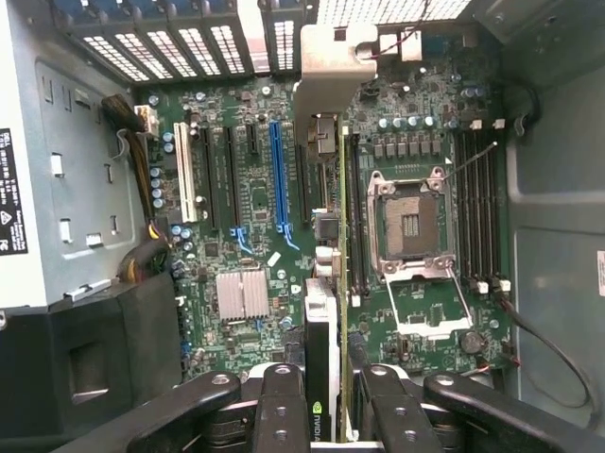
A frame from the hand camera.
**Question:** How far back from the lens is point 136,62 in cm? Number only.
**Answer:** 27.8

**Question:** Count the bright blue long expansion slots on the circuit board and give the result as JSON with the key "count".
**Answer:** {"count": 1}

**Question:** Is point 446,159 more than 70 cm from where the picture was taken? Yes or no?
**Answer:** no

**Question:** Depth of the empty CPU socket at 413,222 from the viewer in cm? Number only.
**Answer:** 33.9

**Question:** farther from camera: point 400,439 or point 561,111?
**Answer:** point 561,111

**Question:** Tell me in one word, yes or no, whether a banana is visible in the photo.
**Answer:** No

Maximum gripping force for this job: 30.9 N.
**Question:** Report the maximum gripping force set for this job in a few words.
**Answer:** 30.9 N maximum

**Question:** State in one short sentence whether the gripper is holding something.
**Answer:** Yes, the gripper is holding a graphics card.

